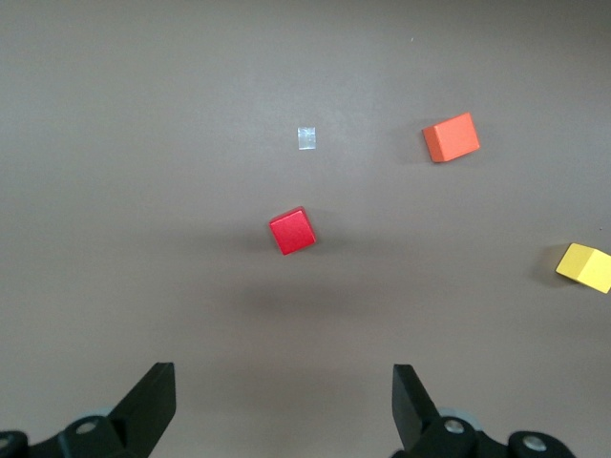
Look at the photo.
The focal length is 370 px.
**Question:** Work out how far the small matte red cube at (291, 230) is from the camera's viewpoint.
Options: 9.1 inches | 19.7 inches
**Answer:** 19.7 inches

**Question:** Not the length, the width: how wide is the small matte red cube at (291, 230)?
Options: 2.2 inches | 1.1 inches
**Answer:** 2.2 inches

